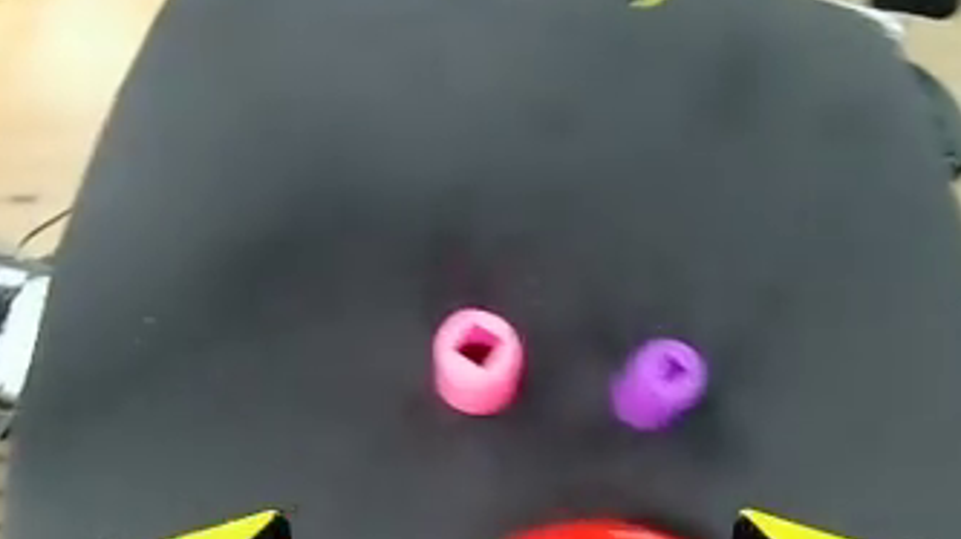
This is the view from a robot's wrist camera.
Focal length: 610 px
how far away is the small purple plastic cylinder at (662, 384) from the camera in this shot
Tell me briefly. About 278 mm.
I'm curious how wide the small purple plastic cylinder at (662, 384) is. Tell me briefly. Best guess: 36 mm.
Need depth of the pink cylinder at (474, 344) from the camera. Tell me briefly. Roughly 283 mm.
